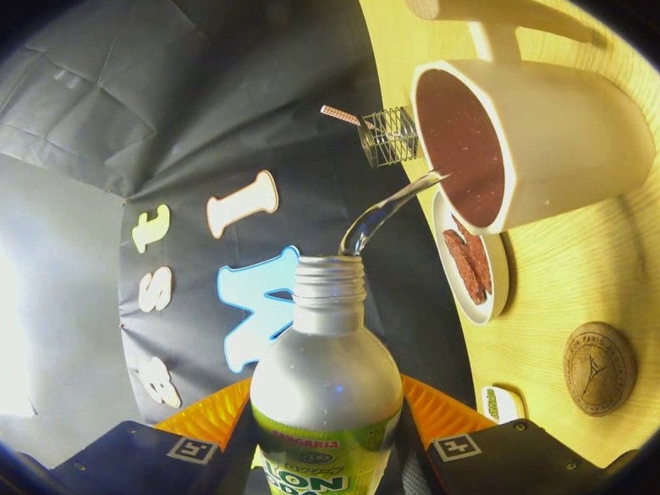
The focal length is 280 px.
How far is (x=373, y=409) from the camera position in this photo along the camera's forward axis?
8.1 centimetres

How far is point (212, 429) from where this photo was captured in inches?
2.84

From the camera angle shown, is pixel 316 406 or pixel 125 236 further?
pixel 125 236

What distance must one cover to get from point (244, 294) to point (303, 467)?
0.68 m

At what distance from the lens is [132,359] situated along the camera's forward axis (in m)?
0.79

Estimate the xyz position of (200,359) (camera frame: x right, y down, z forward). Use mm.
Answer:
(-386, 374, 694)

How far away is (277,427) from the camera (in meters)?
0.08

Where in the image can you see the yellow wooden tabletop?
[657, 271]

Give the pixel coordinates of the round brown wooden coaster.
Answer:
(599,369)

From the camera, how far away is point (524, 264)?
23.7cm

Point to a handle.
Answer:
[500,8]

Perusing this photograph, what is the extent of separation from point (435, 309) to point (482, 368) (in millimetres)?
198

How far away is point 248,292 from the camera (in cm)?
71.5

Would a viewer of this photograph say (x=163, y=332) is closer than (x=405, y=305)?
No

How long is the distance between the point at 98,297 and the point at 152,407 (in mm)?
567

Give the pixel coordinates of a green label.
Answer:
[322,477]

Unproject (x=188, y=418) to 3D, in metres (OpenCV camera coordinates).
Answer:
(-0.055, 0.075, 0.077)

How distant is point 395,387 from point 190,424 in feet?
0.27

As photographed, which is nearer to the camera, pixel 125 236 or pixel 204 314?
pixel 204 314

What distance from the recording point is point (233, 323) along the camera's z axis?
69.7cm

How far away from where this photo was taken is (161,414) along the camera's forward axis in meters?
0.68
